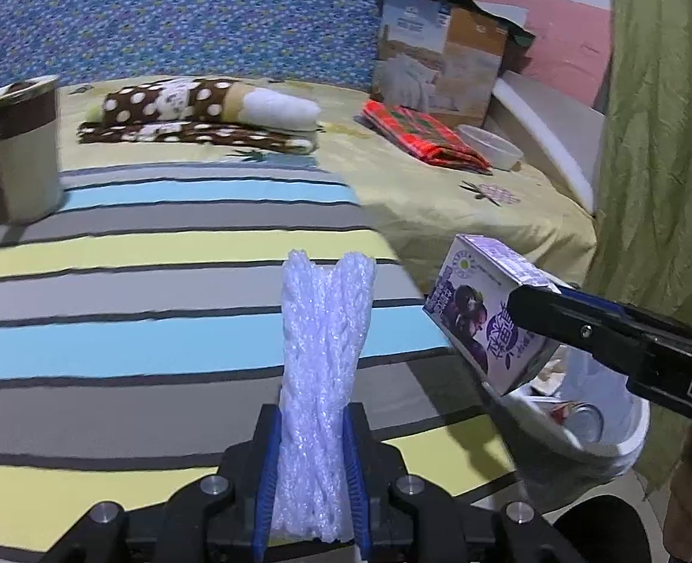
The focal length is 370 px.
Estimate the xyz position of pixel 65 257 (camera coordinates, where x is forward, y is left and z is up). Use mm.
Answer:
(232, 225, 26)

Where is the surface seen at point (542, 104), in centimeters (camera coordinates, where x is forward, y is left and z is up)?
(106.0, -70.7, 64.0)

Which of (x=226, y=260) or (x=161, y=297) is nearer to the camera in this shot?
(x=161, y=297)

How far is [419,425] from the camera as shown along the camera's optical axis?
0.201 meters

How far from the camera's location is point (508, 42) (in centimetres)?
111.2

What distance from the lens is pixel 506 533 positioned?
5.8 cm

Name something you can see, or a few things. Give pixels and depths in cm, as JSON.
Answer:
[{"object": "striped cloth", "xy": [89, 327], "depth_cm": 19.1}]

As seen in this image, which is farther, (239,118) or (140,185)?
(239,118)

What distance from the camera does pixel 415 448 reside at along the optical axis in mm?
188

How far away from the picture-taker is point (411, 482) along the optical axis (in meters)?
0.075

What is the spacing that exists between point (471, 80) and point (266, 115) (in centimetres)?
85.6

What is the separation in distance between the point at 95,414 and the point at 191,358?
0.218ft

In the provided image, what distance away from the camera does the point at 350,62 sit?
133.1 cm

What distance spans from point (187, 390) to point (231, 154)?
1.823 ft

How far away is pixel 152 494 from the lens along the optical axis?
13.0 cm

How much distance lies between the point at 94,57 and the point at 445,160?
48.68 inches

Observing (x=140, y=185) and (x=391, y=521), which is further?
(x=140, y=185)

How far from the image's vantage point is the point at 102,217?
0.927 ft
